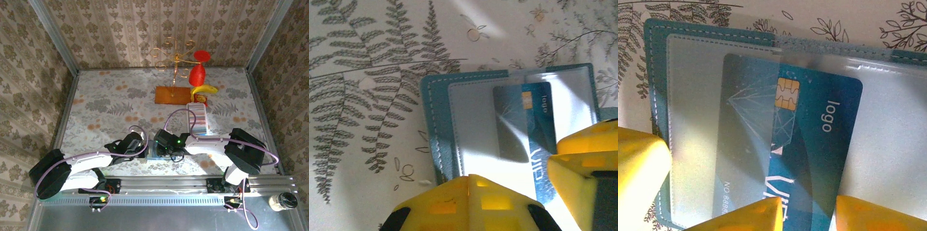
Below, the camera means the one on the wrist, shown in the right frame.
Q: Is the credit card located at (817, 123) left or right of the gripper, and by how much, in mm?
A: right by 3 millimetres
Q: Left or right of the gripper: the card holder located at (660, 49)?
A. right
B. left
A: B.
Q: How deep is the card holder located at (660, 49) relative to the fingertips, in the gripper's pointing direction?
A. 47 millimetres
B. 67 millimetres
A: A.
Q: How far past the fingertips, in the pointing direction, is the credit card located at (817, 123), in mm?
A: 12 millimetres
